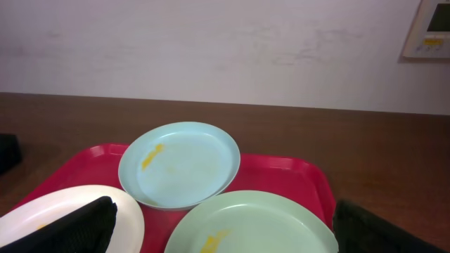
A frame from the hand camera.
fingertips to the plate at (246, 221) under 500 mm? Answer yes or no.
yes

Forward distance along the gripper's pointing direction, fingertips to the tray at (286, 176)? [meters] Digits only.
0.226

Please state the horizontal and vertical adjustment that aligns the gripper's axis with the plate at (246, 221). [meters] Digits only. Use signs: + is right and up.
0.028, -0.155

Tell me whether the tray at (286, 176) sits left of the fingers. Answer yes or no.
no

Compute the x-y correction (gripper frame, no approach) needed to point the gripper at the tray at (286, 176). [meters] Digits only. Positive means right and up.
0.100, -0.154

